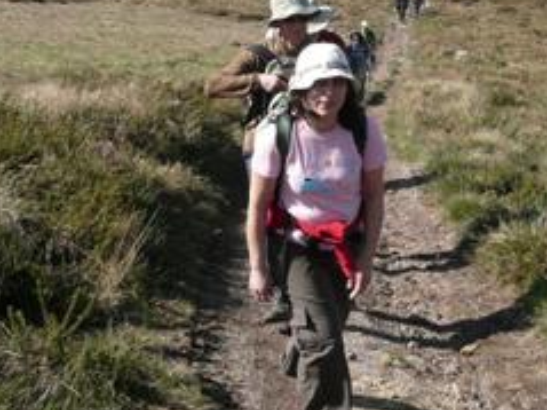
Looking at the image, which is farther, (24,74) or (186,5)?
(186,5)

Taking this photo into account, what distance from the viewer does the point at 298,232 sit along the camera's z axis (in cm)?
516

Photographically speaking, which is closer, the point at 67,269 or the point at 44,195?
the point at 67,269

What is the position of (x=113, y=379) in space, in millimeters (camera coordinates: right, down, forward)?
(-834, 901, 5168)

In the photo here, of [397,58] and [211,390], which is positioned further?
[397,58]

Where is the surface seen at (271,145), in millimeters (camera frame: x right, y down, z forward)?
(-10, -321, 5004)

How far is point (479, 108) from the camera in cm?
1619

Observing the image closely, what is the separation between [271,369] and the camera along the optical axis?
6.39 metres

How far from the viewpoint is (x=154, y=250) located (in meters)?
7.69

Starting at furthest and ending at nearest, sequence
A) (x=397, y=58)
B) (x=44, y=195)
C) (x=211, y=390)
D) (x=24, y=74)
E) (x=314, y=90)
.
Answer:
(x=397, y=58) > (x=24, y=74) > (x=44, y=195) > (x=211, y=390) > (x=314, y=90)

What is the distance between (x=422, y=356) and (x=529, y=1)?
1558 inches

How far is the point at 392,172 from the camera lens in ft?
41.0

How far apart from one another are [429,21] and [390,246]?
1077 inches

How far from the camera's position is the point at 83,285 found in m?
6.45

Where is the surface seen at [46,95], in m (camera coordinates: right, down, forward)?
(-2.75, -1.35, 11.58)

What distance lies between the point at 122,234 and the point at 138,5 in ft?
115

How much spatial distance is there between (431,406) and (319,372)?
1.15m

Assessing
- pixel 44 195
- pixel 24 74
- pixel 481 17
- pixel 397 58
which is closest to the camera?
pixel 44 195

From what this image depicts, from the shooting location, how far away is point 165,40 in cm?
2893

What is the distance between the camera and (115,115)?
429 inches

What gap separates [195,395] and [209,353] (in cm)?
89

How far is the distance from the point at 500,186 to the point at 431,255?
5.80 ft

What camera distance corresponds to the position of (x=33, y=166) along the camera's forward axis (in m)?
7.91
